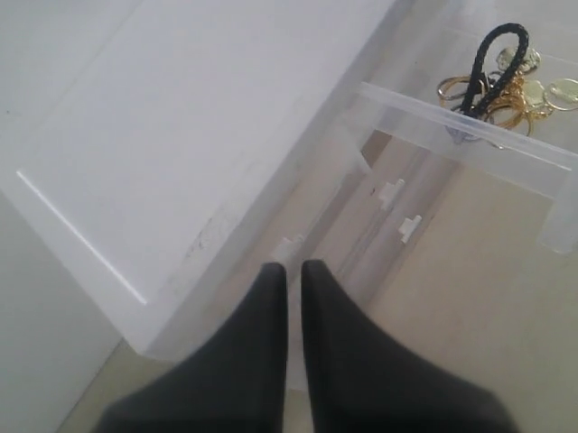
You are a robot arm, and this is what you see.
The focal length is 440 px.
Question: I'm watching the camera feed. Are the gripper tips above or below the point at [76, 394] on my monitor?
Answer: above

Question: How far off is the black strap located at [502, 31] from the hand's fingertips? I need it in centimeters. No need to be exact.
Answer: 28 centimeters

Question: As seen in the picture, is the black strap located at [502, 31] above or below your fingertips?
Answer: above

